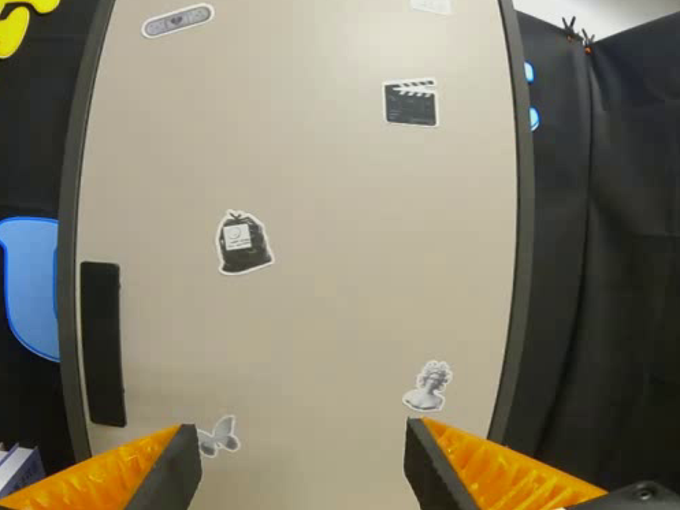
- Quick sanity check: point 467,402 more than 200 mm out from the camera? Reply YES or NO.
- YES
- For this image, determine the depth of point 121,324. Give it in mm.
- 303 mm
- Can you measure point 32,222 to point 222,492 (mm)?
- 586 mm
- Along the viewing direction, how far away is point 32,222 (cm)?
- 62.0 cm
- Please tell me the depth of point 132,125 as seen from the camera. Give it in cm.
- 29.8 cm
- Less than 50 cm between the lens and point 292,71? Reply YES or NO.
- YES
